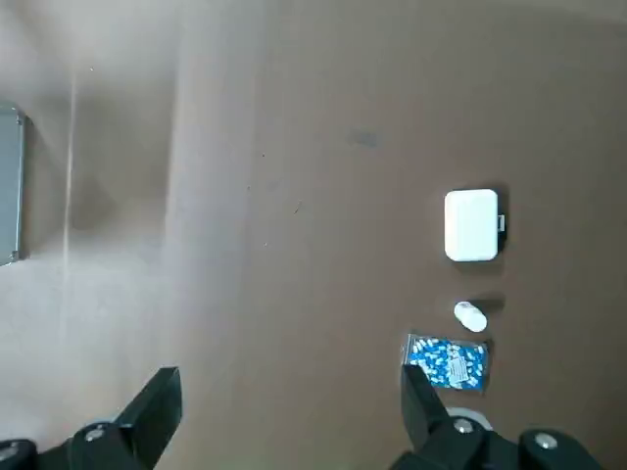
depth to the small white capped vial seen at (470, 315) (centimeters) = 57.7
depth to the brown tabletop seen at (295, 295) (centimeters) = 62.6
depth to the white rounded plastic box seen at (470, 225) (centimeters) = 57.2
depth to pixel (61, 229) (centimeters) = 62.3
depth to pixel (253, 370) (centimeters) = 64.5
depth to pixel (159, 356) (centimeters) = 64.6
